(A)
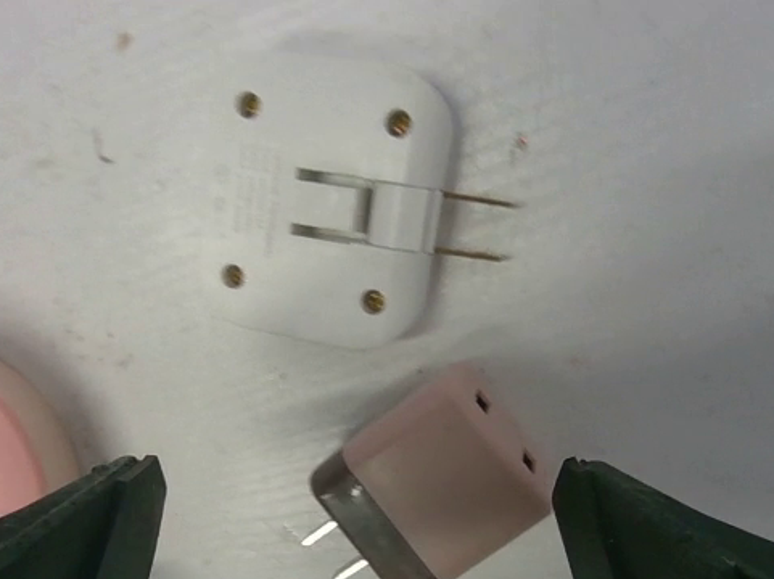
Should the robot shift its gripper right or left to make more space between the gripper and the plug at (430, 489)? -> Left
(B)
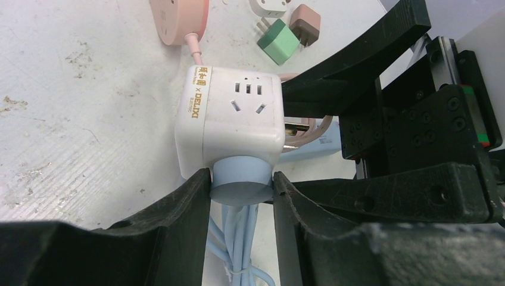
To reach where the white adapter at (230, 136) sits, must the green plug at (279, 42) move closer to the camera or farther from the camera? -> Closer
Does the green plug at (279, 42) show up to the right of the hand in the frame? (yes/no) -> Yes
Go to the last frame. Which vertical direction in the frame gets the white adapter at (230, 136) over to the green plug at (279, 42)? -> Up
